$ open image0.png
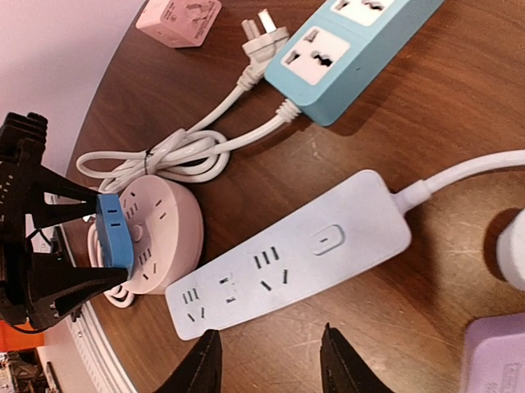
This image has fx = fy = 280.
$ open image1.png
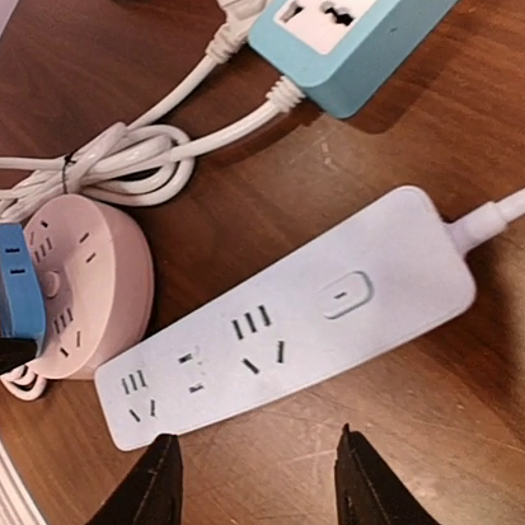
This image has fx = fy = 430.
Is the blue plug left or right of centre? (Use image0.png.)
Left.
